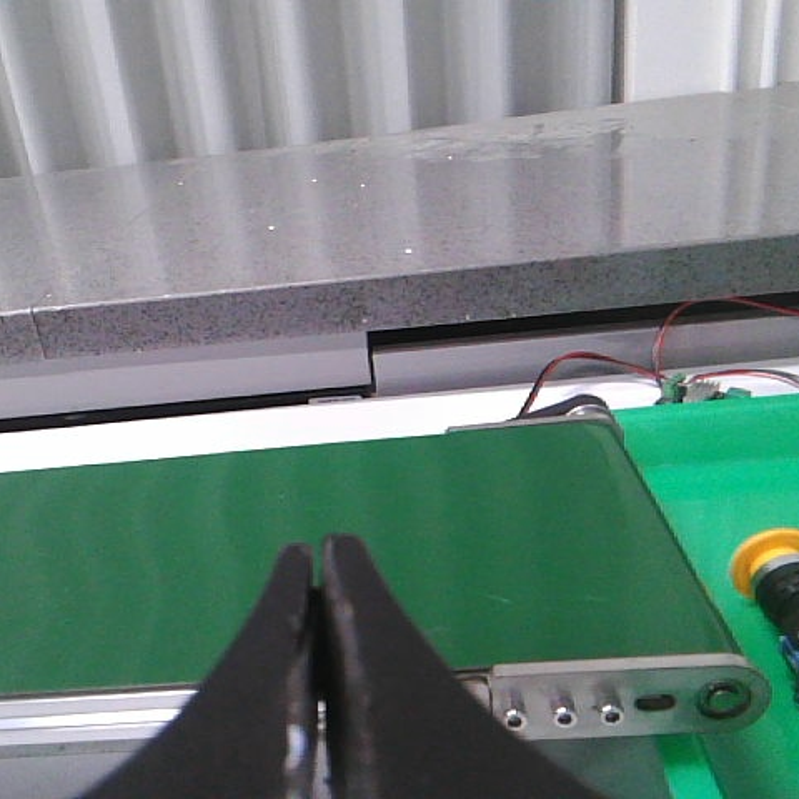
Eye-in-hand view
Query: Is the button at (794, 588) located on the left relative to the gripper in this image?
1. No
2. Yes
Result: 1. No
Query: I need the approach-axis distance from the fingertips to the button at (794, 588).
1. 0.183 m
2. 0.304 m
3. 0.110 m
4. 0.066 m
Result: 1. 0.183 m
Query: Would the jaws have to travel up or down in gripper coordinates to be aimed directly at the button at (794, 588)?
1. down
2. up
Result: 1. down
